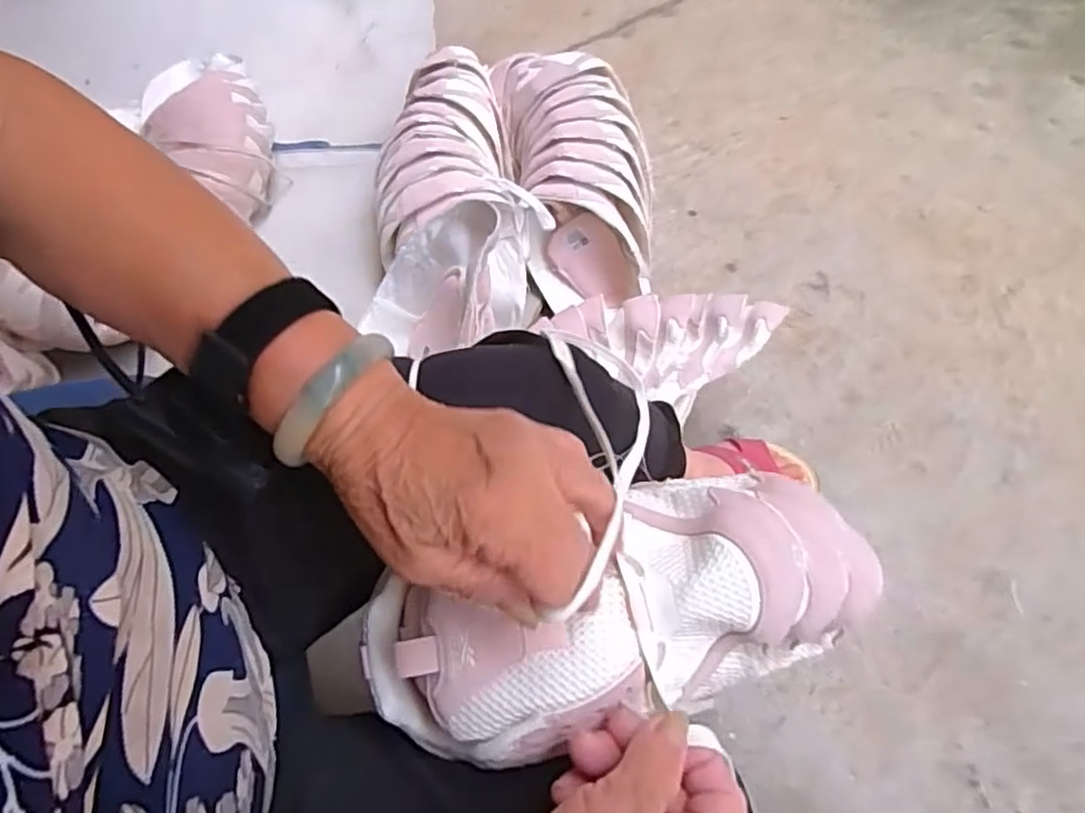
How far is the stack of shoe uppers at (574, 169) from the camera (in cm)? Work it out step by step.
Opposite edges: (556, 53), (604, 294)
Physical span: about 31.7 cm
Apparent span = sqrt((604 - 556)^2 + (294 - 53)^2) = 246 px
Focal length: about 670 px
Distance from the camera = focal length * physical span / apparent span = 670 * 31.7 / 246 = 86.3 cm
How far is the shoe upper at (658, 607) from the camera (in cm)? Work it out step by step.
Opposite edges: (376, 712), (855, 532)
Physical span: about 26.4 cm
Apparent span = sqrt((855 - 376)^2 + (712 - 532)^2) = 512 px
Distance from the camera = focal length * physical span / apparent span = 670 * 26.4 / 512 = 34.5 cm
